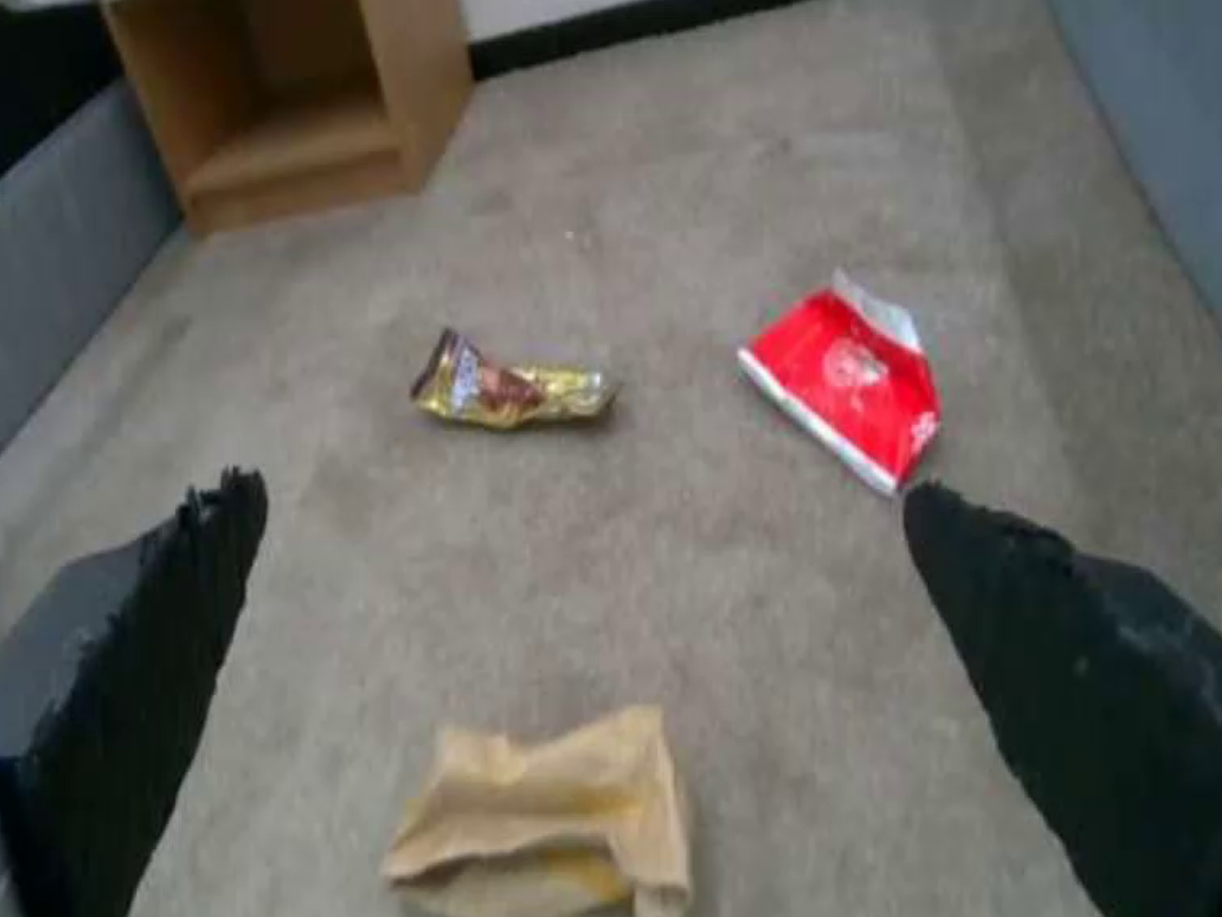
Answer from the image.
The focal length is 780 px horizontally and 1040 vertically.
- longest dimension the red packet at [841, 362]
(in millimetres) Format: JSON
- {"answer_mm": 148}
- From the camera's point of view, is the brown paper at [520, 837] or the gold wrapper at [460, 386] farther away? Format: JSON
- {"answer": "gold wrapper"}
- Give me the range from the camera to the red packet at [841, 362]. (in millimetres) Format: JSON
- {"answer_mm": 606}
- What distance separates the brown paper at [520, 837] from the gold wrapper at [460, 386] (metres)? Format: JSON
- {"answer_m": 0.409}
